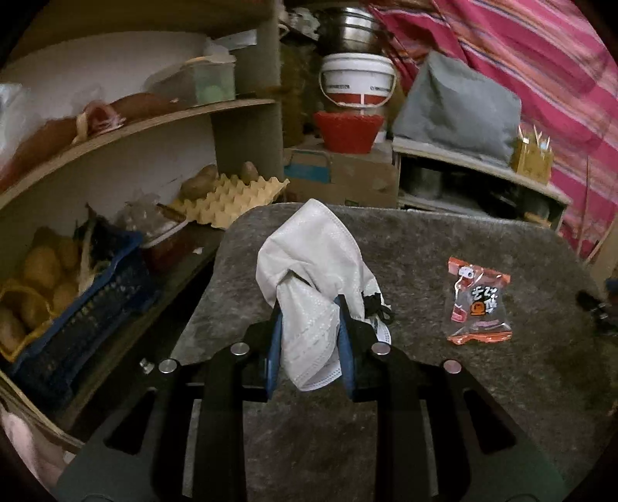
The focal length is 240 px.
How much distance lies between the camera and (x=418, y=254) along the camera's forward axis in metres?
0.310

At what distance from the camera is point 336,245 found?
137mm

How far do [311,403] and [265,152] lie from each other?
2.269 ft

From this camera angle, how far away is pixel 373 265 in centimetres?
29.6

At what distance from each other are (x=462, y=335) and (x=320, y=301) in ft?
0.621

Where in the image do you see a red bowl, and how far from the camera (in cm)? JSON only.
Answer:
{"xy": [345, 131], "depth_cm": 66.1}

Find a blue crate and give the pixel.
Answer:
(77, 309)

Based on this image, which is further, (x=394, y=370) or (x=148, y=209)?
(x=148, y=209)

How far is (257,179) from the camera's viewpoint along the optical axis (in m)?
0.719

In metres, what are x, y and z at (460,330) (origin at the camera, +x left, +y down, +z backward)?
(-0.161, 0.090, -0.206)

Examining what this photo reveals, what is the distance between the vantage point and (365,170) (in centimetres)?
64.2

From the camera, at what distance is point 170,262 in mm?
432

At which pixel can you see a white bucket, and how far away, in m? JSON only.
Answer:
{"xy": [357, 83], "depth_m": 0.722}

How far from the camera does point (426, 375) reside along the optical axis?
0.064m

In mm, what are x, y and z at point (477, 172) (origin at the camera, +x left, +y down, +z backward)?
(-656, -290, -726)

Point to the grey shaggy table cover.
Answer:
[515, 380]

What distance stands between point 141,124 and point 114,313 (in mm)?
295

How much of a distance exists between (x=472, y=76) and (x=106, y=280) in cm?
111.4

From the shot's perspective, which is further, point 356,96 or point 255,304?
point 356,96

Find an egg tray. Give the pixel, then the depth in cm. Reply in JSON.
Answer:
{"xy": [228, 201], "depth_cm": 61.1}

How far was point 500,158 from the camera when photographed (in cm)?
60.4

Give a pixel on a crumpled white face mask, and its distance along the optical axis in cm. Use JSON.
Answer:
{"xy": [313, 263], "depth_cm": 12.9}

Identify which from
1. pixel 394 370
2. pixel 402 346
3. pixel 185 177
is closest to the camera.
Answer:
pixel 394 370
